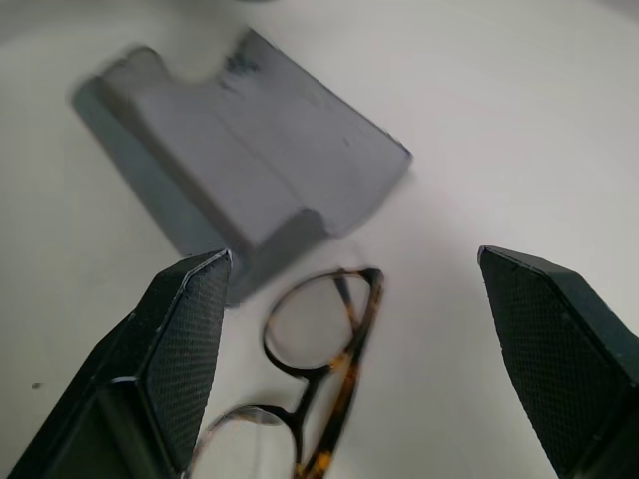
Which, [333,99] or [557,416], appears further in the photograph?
[333,99]

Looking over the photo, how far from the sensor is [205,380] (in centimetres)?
8.0

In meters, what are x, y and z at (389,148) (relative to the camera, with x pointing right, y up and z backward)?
(0.043, 0.053, -0.232)

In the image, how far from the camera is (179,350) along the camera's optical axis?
68 millimetres

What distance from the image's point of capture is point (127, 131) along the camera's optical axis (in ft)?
0.667

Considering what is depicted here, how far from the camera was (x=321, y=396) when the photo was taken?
158mm

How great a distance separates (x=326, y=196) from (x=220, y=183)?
5.8 centimetres

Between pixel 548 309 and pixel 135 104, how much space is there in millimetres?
245

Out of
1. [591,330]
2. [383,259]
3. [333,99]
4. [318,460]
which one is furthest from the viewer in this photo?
[333,99]

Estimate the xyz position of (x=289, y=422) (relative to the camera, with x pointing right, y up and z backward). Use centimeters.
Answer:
(-1.1, -7.1, -15.2)

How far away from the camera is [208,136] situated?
0.231 metres

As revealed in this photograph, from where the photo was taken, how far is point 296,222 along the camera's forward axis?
0.574 ft

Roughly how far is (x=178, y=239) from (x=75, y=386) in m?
0.118

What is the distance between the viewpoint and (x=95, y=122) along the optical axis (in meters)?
0.205

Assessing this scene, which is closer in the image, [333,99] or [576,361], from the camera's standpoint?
[576,361]

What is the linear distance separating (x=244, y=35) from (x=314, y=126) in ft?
0.338

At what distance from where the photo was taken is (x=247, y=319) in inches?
6.88

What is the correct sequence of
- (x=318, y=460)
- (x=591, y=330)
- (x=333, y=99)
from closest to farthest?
(x=591, y=330)
(x=318, y=460)
(x=333, y=99)

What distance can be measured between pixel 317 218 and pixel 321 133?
0.069 metres

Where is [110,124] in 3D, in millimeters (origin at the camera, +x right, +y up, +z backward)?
(-108, 60, -205)

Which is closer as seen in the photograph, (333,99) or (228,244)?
(228,244)

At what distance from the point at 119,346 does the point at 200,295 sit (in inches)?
0.80

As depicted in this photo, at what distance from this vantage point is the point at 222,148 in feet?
0.742
